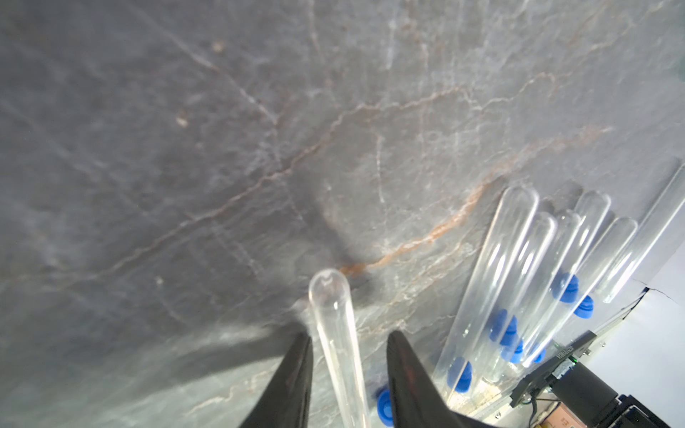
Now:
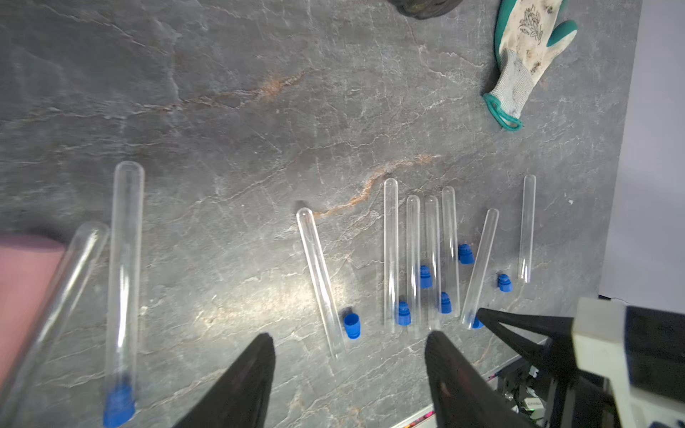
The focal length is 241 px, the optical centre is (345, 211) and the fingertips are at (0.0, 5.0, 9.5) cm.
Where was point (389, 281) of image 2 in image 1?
[454, 340]
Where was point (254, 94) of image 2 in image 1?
out of view
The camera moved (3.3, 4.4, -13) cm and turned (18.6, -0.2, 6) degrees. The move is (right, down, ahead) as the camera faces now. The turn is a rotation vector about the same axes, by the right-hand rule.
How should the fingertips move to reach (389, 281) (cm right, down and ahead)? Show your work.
In image 1: (454, 340)
Lens distortion: small
With the camera's turn undone = (454, 340) rotated by (-18.6, 0.2, -6) degrees = (506, 450)
Parallax in y = 450 - 281 = 169 px
Pixels from centre = 450 - 211 = 239 px
Depth = (focal length * move down - pixels from centre * move ahead) / parallax = (241 * 4.4 - 239 * (-13)) / 169 = (1060.4 - (-3107)) / 169 = 4167.4 / 169 = 24.7 cm
Right of the camera ≈ 4.6 cm
Down from the camera ≈ 6.8 cm
Offset = (right, down, depth) - fingertips = (4.6, 6.8, 24.7) - (0.0, 5.0, 9.5) = (4.6, 1.8, 15.2) cm
If I closed now, would that point be between the fingertips? no
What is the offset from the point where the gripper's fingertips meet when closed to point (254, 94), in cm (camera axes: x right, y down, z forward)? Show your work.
In image 1: out of view, so can't triangulate
Depth ≈ 17.7 cm
Right of the camera ≈ -6.7 cm
Down from the camera ≈ -8.1 cm
Offset = (right, down, depth) - fingertips = (-6.7, -8.1, 17.7) - (0.0, 5.0, 9.5) = (-6.7, -13.1, 8.2) cm
If I closed now, would that point be between the fingertips? no
